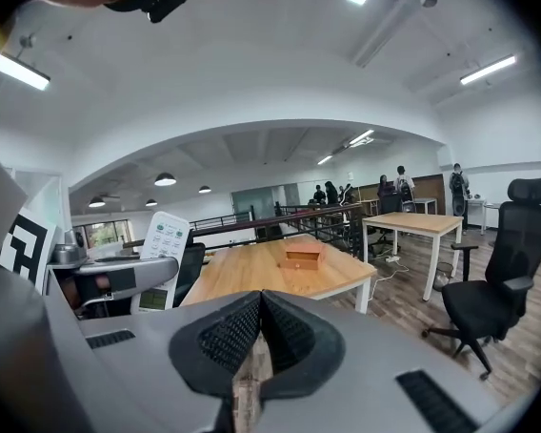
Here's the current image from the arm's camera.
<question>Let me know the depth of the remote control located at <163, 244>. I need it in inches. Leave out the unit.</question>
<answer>6</answer>
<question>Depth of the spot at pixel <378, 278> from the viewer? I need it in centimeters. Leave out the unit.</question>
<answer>171</answer>
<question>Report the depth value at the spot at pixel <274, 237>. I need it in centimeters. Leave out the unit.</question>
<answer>178</answer>
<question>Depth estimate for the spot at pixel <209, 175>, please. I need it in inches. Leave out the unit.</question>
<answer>264</answer>
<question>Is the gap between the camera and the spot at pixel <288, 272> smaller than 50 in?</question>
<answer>yes</answer>
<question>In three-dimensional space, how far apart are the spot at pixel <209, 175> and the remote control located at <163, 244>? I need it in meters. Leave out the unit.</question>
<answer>7.48</answer>
